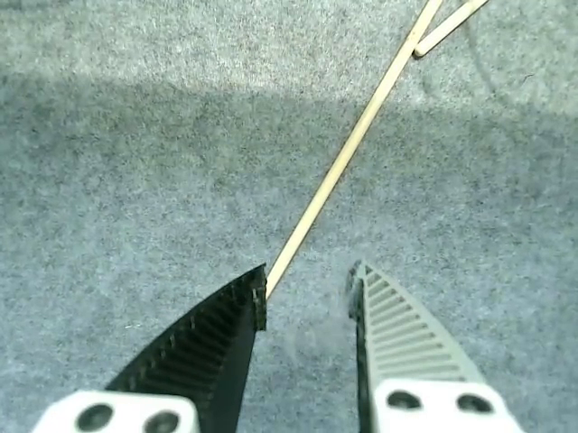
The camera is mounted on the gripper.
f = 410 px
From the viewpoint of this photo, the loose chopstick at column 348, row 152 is 0.184 m away.
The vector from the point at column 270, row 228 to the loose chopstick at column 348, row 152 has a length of 0.049 m.
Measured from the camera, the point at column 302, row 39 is 0.181 m away.
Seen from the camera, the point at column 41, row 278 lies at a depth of 0.186 m.
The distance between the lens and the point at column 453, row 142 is 0.187 m.
